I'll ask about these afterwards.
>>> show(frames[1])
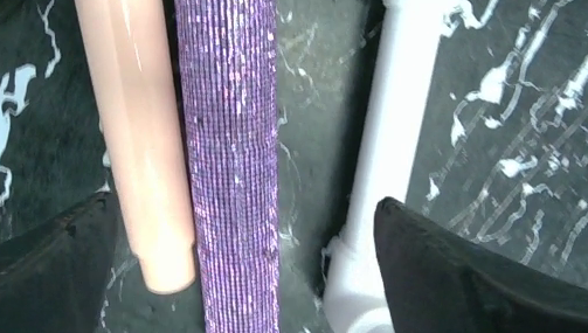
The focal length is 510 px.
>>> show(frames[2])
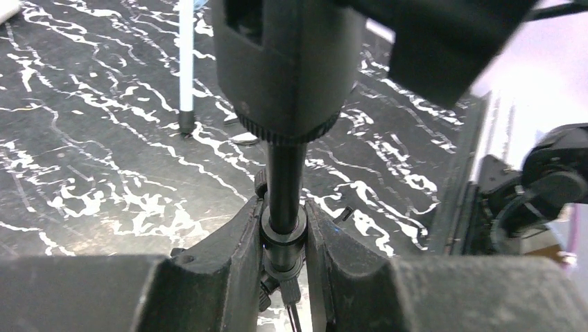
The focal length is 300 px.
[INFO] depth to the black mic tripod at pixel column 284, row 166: 8.3 cm
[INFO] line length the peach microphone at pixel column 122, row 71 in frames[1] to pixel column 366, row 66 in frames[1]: 11.8 cm
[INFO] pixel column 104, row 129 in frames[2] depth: 32.5 cm
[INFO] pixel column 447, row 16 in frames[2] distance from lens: 4.2 cm
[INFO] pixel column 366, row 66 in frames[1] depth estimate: 25.0 cm
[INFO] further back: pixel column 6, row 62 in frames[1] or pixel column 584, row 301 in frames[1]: pixel column 6, row 62 in frames[1]
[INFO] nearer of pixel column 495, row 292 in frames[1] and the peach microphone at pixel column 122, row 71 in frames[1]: pixel column 495, row 292 in frames[1]
